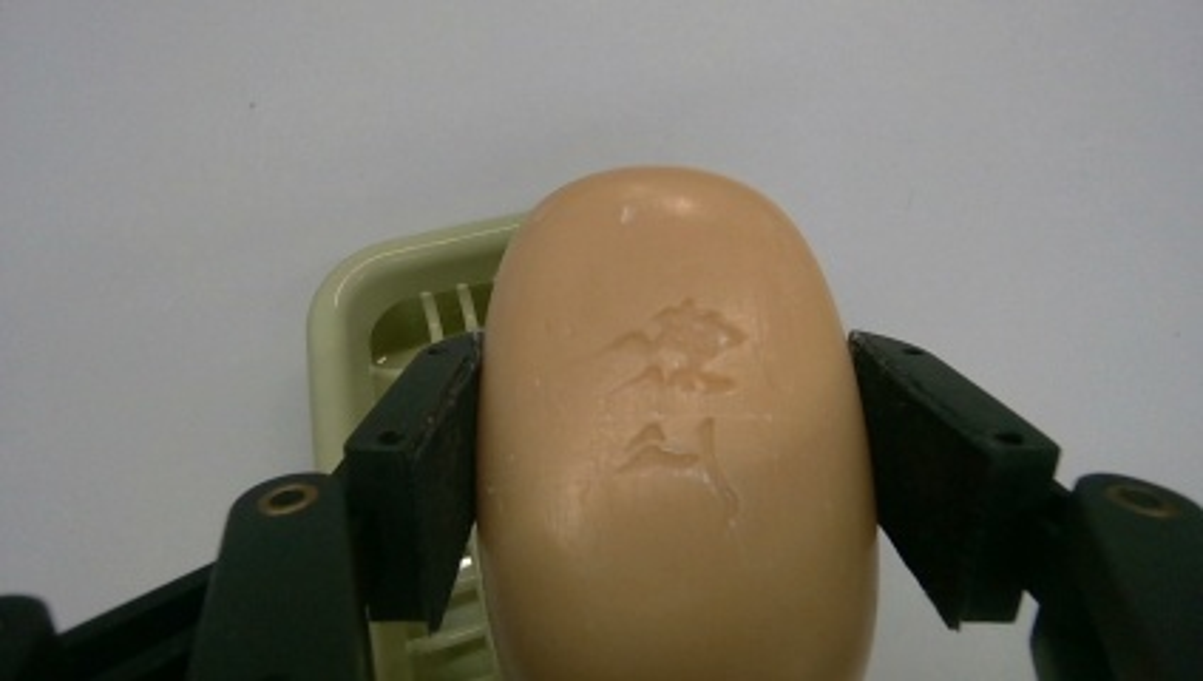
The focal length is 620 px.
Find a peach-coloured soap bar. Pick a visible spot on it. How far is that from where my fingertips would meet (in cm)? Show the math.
Where the fingertips would meet: at (654, 381), depth ≈ 11.4 cm
Peach-coloured soap bar: at (673, 492), depth ≈ 7.3 cm
Ahead = object depth - fingertip depth = 7.3 - 11.4 = -4.1 cm
Right of the fingertips ≈ -0.1 cm
Down from the fingertips ≈ 1.0 cm
Total distance = sqrt(ahead^2 + right^2 + down^2) = sqrt((-4.1)^2 + (-0.1)^2 + 1.0^2) = 4.2 cm
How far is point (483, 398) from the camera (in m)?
0.086
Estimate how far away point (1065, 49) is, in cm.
21.9
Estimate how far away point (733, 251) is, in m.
0.087
